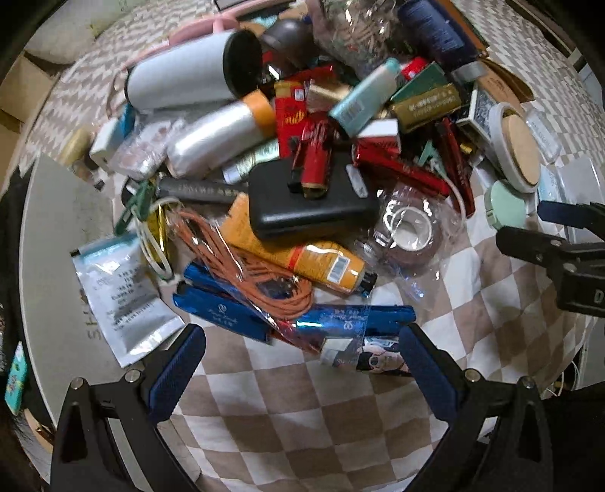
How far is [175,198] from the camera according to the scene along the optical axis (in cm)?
14.8

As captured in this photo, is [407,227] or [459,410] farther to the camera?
[407,227]

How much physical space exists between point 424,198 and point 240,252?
0.440 feet

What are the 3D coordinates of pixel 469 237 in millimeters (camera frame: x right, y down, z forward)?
(137, -18, 152)

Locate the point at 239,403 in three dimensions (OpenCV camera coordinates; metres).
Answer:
(-0.047, 0.111, 0.150)

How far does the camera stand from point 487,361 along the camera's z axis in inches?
5.18

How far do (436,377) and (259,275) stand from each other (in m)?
0.120

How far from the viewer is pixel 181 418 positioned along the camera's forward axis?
0.150 m

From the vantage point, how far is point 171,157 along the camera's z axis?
14.5 cm

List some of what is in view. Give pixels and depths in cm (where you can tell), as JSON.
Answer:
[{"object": "black case", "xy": [309, 204], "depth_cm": 13.2}, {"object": "white sachet", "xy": [121, 290], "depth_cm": 13.2}, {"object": "blue metallic packets", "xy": [352, 318], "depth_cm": 14.3}, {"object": "orange tube", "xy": [303, 253], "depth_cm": 14.7}, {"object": "bagged orange cord", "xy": [261, 273]}]

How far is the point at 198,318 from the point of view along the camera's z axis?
16.4 centimetres

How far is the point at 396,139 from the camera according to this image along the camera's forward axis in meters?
0.133

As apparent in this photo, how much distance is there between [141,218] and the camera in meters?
0.126

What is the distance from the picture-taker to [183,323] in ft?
0.535

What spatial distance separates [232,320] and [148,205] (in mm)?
102

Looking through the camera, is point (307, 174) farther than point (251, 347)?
No

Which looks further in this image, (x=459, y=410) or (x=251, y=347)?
(x=251, y=347)

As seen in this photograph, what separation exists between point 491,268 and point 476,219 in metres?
0.043
